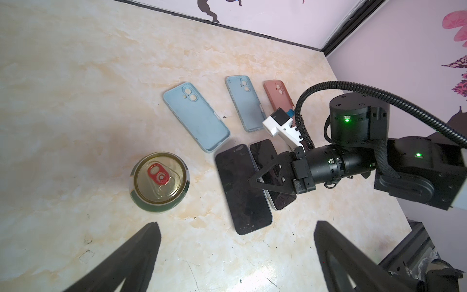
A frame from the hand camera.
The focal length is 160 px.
- approach-axis distance from the gripper tips to the blue phone at (238,199) (cm): 17.2
- the can at (159,180) z-depth (cm): 17.8
- side shift to align with the blue phone at (238,199) (cm): 0.8 right
- forward distance from the jaw tips along the gripper's axis to the empty light-blue case at (196,116) (cm): 27.6
